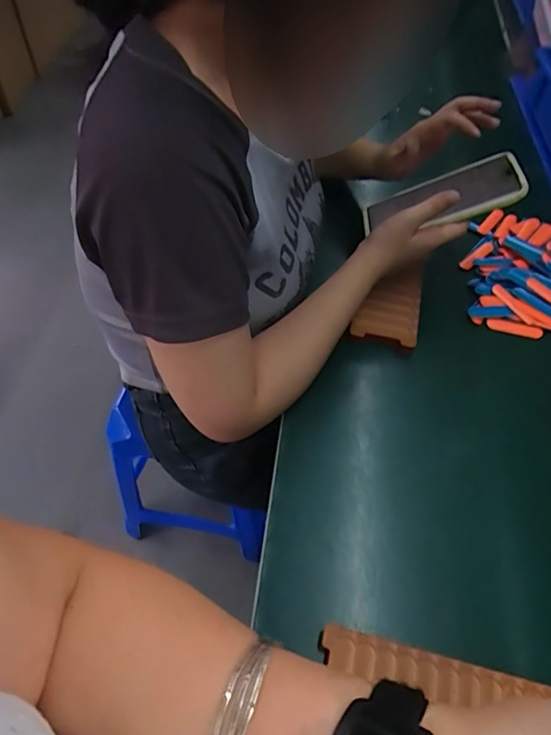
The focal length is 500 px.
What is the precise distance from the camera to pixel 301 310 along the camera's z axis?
1.707 ft

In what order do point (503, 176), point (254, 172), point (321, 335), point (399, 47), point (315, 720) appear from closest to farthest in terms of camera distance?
point (315, 720) < point (254, 172) < point (321, 335) < point (503, 176) < point (399, 47)

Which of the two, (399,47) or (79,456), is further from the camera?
(79,456)

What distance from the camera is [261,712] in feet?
0.666

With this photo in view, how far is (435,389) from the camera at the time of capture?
23.15 inches

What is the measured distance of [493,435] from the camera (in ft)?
1.856

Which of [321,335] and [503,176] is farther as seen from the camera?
[503,176]

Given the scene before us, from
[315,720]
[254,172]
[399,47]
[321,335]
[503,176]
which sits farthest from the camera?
[399,47]

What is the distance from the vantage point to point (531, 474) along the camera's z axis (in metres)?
0.539

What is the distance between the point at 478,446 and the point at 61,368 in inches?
55.01

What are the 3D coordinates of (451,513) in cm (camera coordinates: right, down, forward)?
(19.6, 16.3, 55.9)

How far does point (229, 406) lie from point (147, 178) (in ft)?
0.672

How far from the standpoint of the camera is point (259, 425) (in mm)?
495

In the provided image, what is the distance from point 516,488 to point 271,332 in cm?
31.2

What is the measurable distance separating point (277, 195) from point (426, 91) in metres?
0.599

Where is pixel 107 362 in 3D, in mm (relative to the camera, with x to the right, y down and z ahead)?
(-506, -15, 1509)

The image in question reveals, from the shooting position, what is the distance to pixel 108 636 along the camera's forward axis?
22.6 centimetres

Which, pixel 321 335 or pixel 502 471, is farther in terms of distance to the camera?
pixel 502 471

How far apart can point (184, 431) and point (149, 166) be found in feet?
1.233

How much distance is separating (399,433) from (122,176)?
40.5 cm

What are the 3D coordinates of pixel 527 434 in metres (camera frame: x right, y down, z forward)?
(0.279, 0.075, 0.554)

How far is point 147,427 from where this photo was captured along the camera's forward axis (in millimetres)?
705

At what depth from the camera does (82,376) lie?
1.573m
